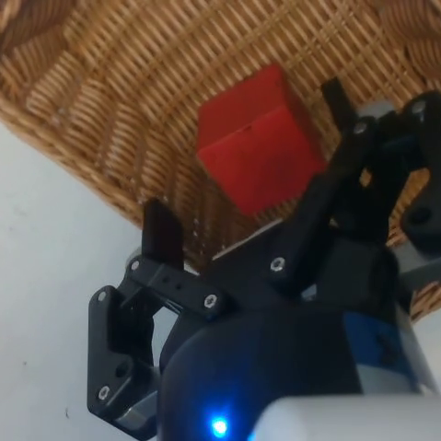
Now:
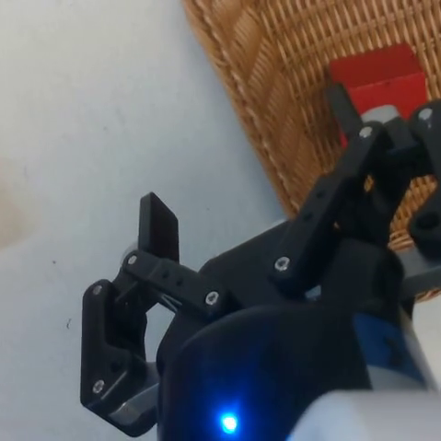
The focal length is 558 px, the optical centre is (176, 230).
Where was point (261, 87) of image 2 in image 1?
[125, 162]
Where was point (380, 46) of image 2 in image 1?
[249, 73]
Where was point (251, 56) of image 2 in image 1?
[103, 133]
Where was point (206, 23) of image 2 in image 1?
[24, 125]
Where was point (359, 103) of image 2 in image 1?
[229, 155]
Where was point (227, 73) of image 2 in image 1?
[75, 166]
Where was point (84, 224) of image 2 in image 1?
[36, 322]
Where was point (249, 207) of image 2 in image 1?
hidden
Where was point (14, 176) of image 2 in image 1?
out of view
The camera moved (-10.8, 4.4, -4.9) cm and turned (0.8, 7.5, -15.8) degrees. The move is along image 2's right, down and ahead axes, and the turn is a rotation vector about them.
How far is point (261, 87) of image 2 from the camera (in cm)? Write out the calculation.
Match in image 1: (125, 162)
Lens distortion: small
With the camera's turn undone = (125, 162) rotated by (-0.8, -7.5, 15.8) degrees = (71, 147)
Shift in x = 71 - 261 = -190 px
Pixels from centre = 71 - 176 = -105 px
Depth = (focal length * move right - pixels from centre * move ahead) / shift = (558 * (-10.8) - (-105) * (-4.9)) / (-190) = (-6026.4 - 514.5) / (-190) = -6540.9 / (-190) = 34.4 cm
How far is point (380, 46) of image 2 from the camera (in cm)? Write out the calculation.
Match in image 1: (249, 73)
Lens distortion: small
With the camera's turn undone = (249, 73) rotated by (-0.8, -7.5, 15.8) degrees = (214, 99)
Shift in x = 214 - 380 = -166 px
Pixels from centre = 214 - 176 = 38 px
Depth = (focal length * move right - pixels from centre * move ahead) / shift = (558 * (-10.8) - 38 * (-4.9)) / (-166) = (-6026.4 - (-186.2)) / (-166) = -5840.2 / (-166) = 35.2 cm
